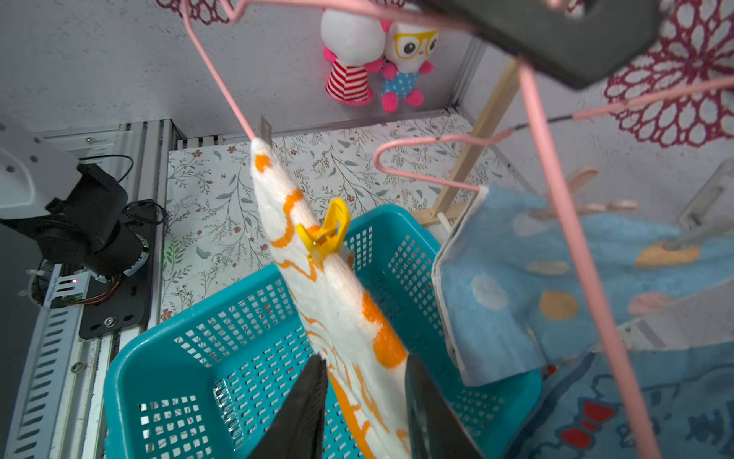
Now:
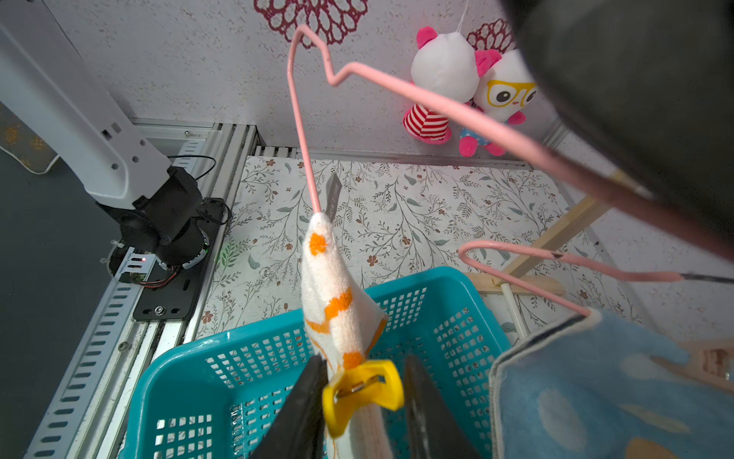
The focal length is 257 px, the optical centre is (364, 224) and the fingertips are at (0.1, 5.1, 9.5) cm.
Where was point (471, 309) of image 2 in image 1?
[412, 234]
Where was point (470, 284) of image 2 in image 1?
[409, 214]
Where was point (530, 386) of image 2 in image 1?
[464, 276]
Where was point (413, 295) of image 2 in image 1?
[362, 236]
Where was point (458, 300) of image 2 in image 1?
[401, 231]
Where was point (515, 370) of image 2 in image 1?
[449, 264]
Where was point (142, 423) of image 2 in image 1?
[122, 409]
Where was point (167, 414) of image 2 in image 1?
[147, 398]
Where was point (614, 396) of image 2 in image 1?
[519, 261]
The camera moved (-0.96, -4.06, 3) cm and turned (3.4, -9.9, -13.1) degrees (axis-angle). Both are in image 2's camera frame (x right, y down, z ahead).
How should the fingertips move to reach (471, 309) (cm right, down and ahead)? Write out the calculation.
In image 1: (412, 234)
Lens distortion: small, but non-square pixels can throw off triangulation
Depth by eye ≈ 30.8 cm
Right of the camera ≈ 12.9 cm
Down from the camera ≈ 9.5 cm
From the fingertips = (right, down, depth) − fingertips = (12.9, 9.5, 30.8) − (0.1, 5.1, 9.5) = (12.8, 4.4, 21.3) cm
Between the fingers? no
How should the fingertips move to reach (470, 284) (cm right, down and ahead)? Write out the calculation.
In image 1: (409, 214)
Lens distortion: small, but non-square pixels can throw off triangulation
Depth by eye ≈ 31.7 cm
Right of the camera ≈ 13.2 cm
Down from the camera ≈ 6.9 cm
From the fingertips = (right, down, depth) − fingertips = (13.2, 6.9, 31.7) − (0.1, 5.1, 9.5) = (13.1, 1.8, 22.2) cm
Between the fingers? no
